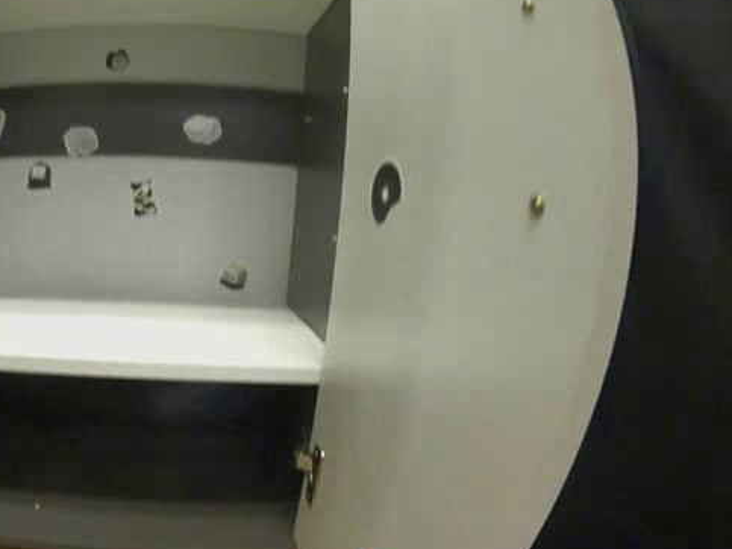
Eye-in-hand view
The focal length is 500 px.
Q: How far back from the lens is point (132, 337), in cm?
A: 40.3 cm
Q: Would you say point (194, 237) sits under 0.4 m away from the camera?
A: no
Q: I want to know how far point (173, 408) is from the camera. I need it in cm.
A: 61.3 cm
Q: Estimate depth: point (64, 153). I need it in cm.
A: 56.6 cm
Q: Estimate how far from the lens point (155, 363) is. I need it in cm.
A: 34.0 cm
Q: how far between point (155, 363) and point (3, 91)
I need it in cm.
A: 55.9 cm
